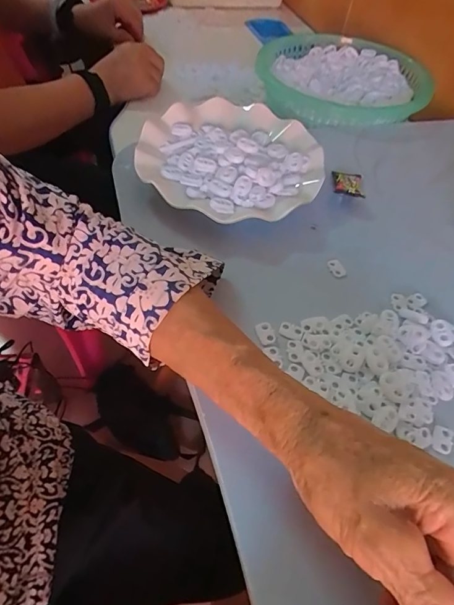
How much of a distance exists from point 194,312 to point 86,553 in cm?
30.3

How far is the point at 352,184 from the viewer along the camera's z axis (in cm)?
40.5

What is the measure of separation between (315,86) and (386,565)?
0.594 m

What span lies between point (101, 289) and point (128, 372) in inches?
31.38

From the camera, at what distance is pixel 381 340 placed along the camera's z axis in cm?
30.8

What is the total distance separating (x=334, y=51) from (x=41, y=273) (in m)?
0.657

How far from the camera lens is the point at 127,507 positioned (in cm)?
42.7

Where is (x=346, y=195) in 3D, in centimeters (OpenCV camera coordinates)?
(12.3, -11.0, 41.0)

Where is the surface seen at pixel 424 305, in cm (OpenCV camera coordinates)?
(17.0, 0.3, 34.1)

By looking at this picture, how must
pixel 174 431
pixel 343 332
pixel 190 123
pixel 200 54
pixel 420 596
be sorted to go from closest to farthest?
1. pixel 420 596
2. pixel 343 332
3. pixel 190 123
4. pixel 200 54
5. pixel 174 431

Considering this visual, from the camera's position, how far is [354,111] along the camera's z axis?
49.5cm

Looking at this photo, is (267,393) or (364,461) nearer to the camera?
(364,461)

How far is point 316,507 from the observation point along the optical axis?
0.175 meters

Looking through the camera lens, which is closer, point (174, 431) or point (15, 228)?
point (15, 228)

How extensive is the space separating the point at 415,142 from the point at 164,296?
0.407m

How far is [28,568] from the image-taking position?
323 millimetres

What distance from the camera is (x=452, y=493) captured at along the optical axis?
0.536 ft

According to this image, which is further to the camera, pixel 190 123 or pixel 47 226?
pixel 190 123

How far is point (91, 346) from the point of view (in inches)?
40.19

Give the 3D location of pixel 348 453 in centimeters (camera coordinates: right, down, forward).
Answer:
(5.4, 6.7, 17.6)

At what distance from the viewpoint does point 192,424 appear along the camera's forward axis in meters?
0.994

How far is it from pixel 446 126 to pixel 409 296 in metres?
0.319

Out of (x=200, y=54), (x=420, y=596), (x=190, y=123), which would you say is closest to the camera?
(x=420, y=596)
